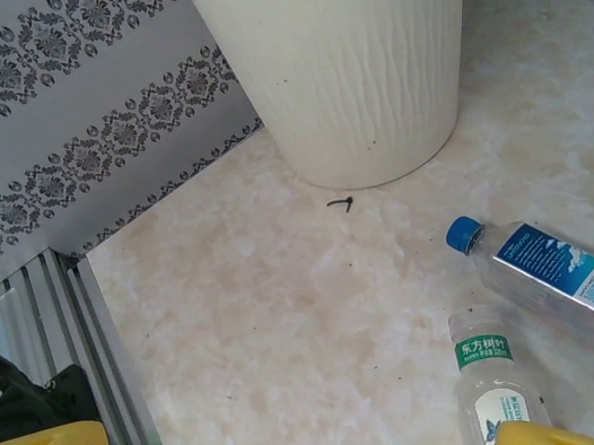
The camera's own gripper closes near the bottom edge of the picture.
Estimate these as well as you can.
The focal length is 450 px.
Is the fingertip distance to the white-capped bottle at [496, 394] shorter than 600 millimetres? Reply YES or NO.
YES
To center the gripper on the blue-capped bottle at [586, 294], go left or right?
Right, I think.
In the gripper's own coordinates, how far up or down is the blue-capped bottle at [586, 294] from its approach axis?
Go 77 millimetres down.
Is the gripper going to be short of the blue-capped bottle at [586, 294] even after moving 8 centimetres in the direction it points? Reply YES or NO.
YES
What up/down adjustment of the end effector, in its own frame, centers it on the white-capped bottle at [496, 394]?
Shift 130 millimetres down.
